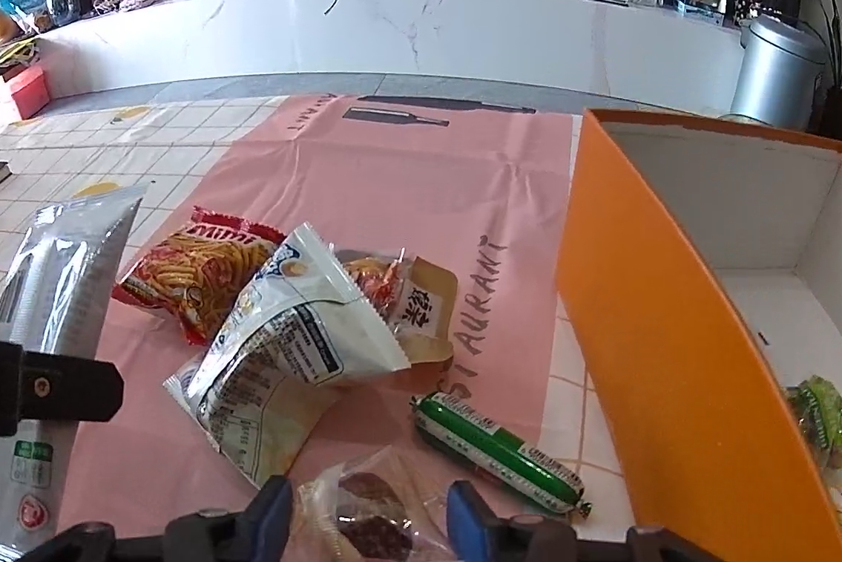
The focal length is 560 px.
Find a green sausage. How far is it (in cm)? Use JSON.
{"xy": [498, 446], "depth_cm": 23.1}
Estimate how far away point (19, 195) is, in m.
0.462
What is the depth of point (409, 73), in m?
1.546
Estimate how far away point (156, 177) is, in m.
0.443
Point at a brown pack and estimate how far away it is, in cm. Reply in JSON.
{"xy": [423, 307], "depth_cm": 30.7}
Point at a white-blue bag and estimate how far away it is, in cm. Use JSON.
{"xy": [290, 335], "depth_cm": 23.2}
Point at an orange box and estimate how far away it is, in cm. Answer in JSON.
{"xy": [661, 343], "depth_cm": 19.6}
